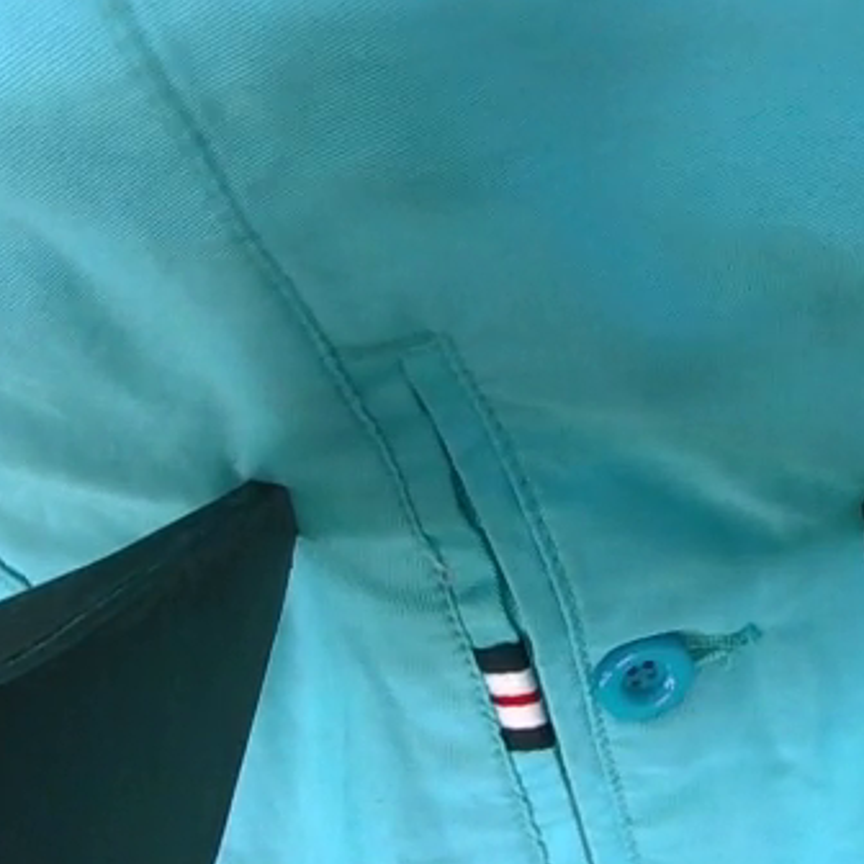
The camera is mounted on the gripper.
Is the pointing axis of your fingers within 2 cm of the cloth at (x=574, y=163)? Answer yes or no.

no

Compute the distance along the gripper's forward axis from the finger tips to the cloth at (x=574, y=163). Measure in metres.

0.022 m

